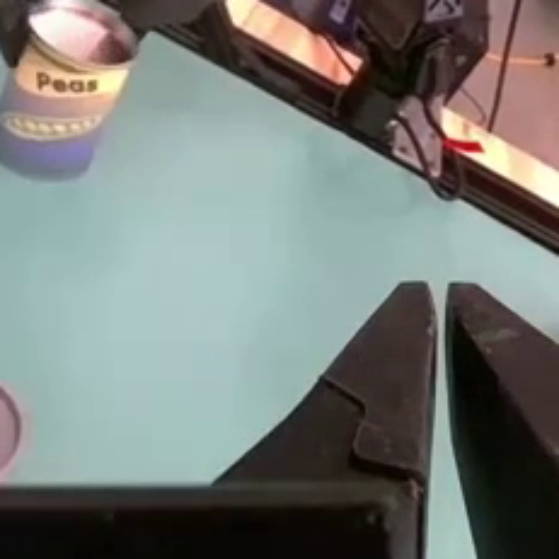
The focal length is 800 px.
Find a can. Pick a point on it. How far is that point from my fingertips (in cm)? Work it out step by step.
Where the fingertips would meet: at (459, 330), depth ≈ 10.9 cm
Can: at (64, 85), depth ≈ 46.3 cm
Forward = object depth − fingertip depth = 46.3 − 10.9 = 35.4 cm
Right of the fingertips ≈ -19.6 cm
Down from the fingertips ≈ -8.2 cm
Distance = √(forward² + right² + down²) = √(35.4² + (-19.6)² + (-8.2)²) = 41.3 cm
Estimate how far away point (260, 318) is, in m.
0.524
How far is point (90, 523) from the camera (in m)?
0.036
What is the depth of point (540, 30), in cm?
371.3
